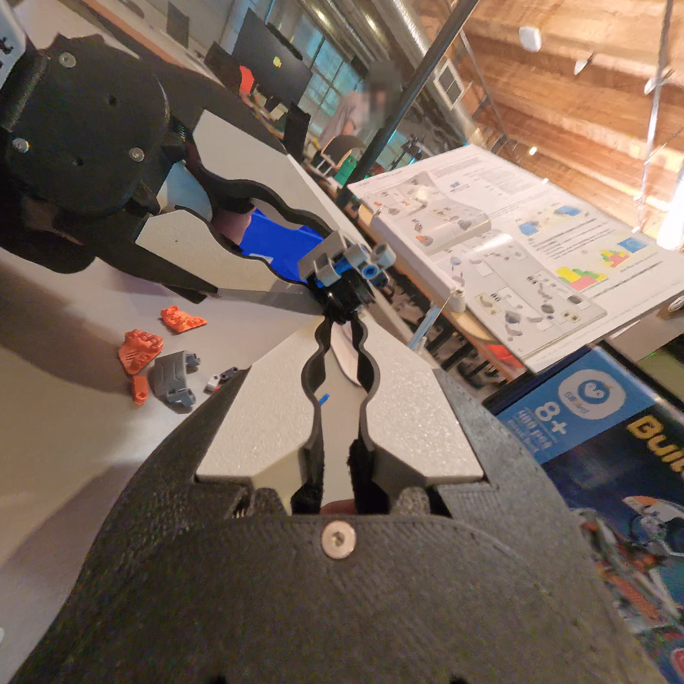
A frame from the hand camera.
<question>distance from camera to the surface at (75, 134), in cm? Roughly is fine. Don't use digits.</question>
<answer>Twelve centimetres.</answer>
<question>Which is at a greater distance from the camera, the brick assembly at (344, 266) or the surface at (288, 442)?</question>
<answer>The brick assembly at (344, 266).</answer>
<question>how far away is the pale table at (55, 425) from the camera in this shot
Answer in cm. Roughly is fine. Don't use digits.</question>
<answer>Seventeen centimetres.</answer>
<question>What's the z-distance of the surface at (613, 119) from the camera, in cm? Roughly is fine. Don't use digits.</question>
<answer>Three hundred fifty-one centimetres.</answer>
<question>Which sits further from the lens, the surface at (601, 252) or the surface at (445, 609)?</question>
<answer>The surface at (601, 252).</answer>
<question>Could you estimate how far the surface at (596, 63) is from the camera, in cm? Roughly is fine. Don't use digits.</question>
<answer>Three hundred thirty-seven centimetres.</answer>
